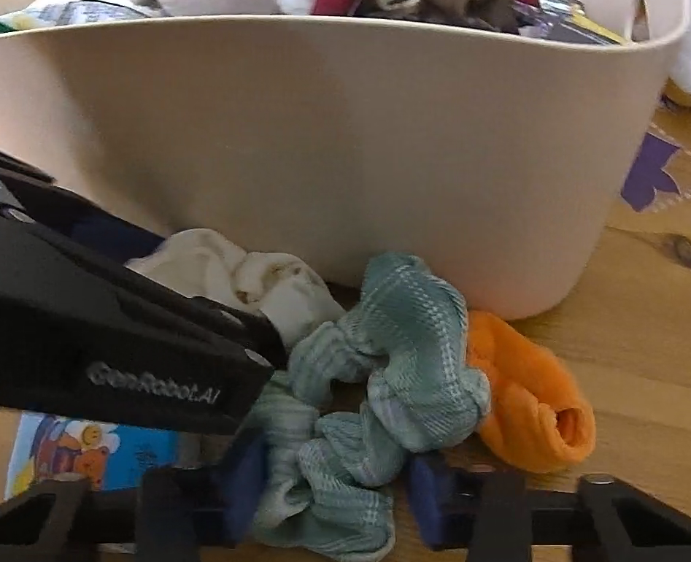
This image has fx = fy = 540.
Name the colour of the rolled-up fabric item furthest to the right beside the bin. Orange
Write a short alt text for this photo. A robot gripper reaches towards crumpled fabric items on a wooden surface beside a filled, pale bin.
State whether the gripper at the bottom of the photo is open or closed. Open
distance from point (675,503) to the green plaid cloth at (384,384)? Around 4.3 inches.
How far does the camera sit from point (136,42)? Around 4.5 inches.
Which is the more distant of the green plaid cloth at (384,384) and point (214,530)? The green plaid cloth at (384,384) is farther.
